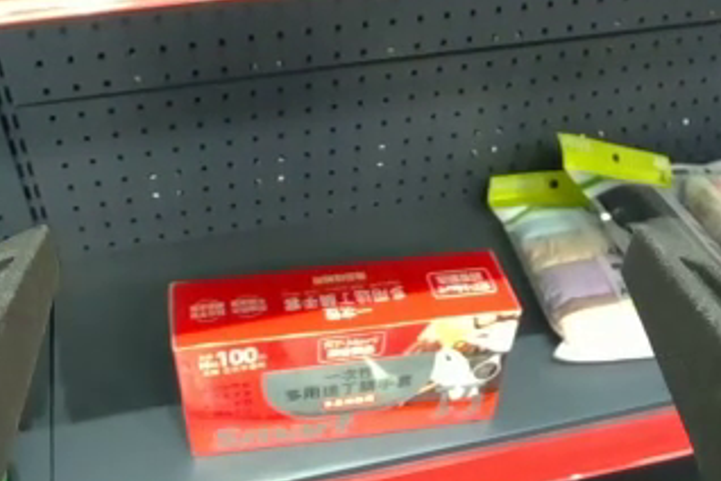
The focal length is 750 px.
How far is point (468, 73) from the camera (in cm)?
69.7
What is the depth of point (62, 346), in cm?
66.6
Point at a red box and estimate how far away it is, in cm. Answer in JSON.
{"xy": [327, 352], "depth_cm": 50.8}
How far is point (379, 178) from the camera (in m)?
0.757
